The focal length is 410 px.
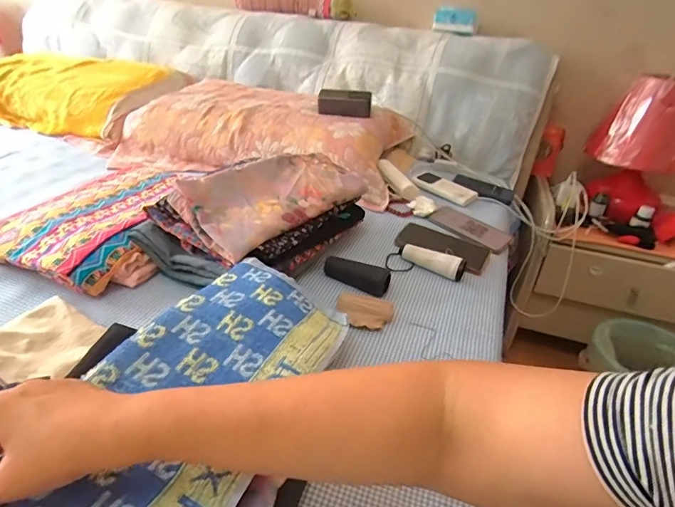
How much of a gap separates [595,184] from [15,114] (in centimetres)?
155.9

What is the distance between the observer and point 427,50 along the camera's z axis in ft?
3.726

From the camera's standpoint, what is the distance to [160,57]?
4.391 feet

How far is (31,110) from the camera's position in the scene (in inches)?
42.46

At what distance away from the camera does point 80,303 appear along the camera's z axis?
0.554 meters

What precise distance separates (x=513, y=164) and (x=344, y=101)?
0.486 meters

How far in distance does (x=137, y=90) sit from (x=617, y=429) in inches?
48.75

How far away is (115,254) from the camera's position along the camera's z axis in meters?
0.572

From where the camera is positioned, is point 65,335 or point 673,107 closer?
point 65,335

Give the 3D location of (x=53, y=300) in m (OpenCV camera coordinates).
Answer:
(-0.366, 0.061, 0.525)

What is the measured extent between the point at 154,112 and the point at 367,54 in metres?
0.599

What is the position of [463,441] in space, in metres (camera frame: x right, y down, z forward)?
(0.078, 0.117, 0.254)

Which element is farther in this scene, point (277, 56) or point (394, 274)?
point (277, 56)

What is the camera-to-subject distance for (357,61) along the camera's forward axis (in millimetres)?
1168

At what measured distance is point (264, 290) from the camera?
487 mm

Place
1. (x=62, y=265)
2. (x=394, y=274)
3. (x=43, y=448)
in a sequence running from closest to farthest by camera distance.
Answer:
(x=43, y=448) → (x=62, y=265) → (x=394, y=274)

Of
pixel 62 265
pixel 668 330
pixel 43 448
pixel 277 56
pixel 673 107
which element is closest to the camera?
pixel 43 448

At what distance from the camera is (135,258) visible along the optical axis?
59.3 centimetres

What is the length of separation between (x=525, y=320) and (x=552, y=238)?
0.857 feet

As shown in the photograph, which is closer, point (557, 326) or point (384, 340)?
point (384, 340)

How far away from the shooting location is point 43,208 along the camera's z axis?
0.645m

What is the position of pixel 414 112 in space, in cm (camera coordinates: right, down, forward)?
(21.8, -39.6, 115.0)

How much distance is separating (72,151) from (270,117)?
488 millimetres
